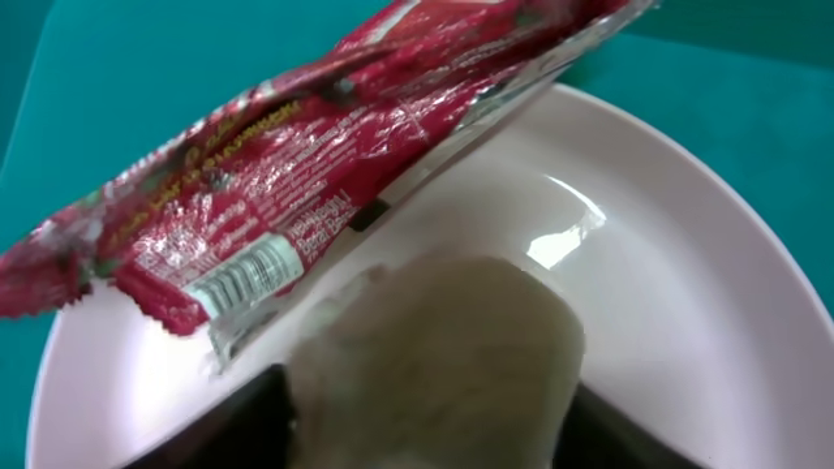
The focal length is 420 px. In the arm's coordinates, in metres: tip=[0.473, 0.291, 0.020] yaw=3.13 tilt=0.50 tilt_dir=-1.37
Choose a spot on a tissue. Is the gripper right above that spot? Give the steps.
Tissue: at (443, 352)
Where the gripper would land: (412, 388)
Offset right in the picture ≈ 0.007 m
Offset up in the picture ≈ 0.008 m
Picture right, in the arm's axes = (cos(yaw), sin(yaw)) = (cos(3.13), sin(3.13)) = (-1.000, 0.012)
Picture up, in the arm's axes = (-sin(yaw), cos(yaw)) = (-0.012, -1.000)
Move = offset right × picture right + offset up × picture up = 0.007 × (-1.000, 0.012) + 0.008 × (-0.012, -1.000) = (-0.007, -0.008) m
Target = tip + move = (0.473, 0.291) + (-0.007, -0.008) = (0.466, 0.283) m
Length of the move = √((-0.007)² + (-0.008)²) = 0.011 m
Lined up (within 0.02 m)? 0.011 < 0.02, so yes
